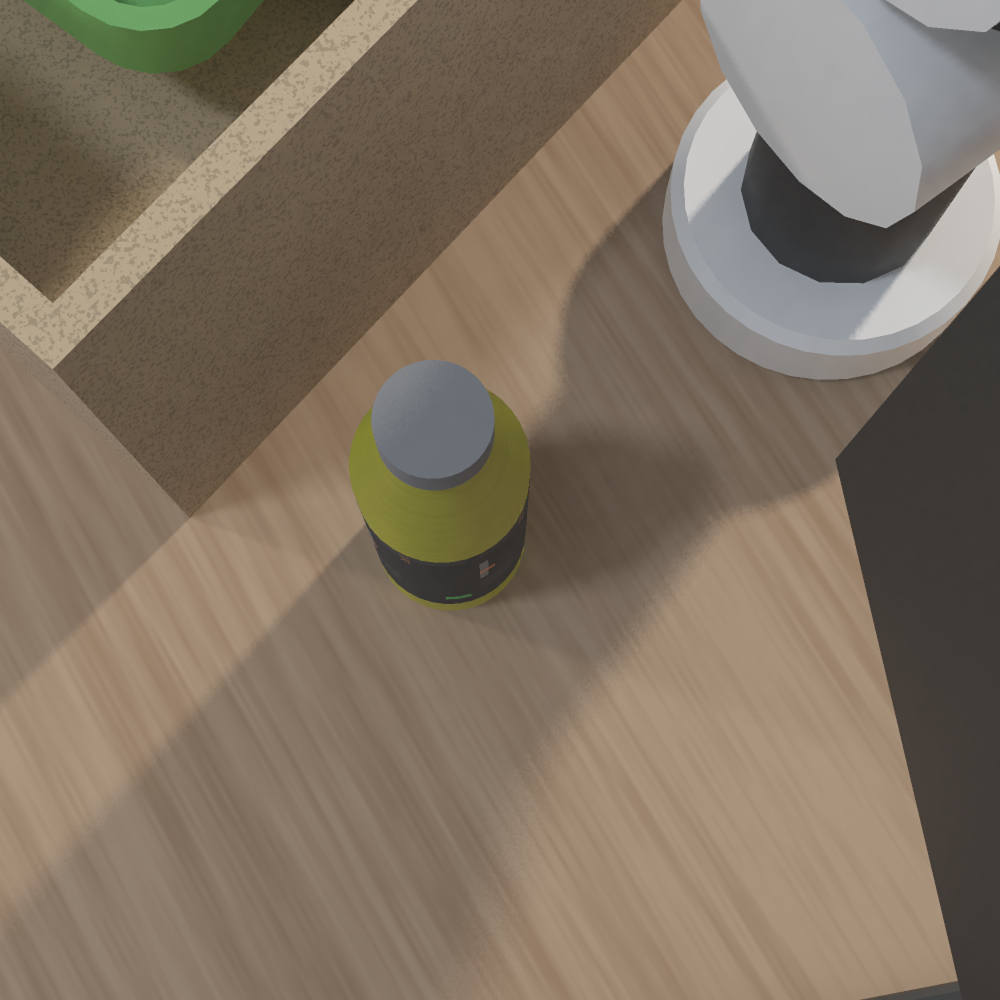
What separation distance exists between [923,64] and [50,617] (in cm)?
32.8

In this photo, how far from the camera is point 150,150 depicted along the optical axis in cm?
56.6

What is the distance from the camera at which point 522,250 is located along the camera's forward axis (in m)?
0.561

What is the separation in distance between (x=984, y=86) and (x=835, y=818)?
248mm

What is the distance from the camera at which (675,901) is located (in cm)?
51.4

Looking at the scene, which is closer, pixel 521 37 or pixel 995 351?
pixel 995 351

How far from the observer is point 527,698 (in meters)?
0.528

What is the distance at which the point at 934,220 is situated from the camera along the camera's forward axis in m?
0.485

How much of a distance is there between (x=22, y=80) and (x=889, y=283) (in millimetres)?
310

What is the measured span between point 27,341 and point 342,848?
0.701 feet

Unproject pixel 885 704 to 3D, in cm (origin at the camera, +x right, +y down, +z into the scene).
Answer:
(12.6, 6.7, 52.7)

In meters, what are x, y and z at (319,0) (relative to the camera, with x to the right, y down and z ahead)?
(-0.065, -0.179, 0.578)

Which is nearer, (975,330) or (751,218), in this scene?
(975,330)

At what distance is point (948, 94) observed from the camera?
1.197 feet

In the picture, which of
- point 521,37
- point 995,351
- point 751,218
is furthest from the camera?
point 751,218

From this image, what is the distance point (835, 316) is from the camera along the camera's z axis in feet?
1.703

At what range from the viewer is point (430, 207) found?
0.515 m

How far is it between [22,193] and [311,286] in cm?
14.6

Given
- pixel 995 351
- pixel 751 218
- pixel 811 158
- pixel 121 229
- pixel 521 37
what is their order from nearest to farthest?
pixel 995 351, pixel 811 158, pixel 521 37, pixel 751 218, pixel 121 229

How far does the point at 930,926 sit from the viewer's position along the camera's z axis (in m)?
0.512

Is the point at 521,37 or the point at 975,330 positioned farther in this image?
the point at 521,37

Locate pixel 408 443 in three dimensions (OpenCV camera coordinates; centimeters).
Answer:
(-2.2, -1.4, 39.1)

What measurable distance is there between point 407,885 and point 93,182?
0.264 metres
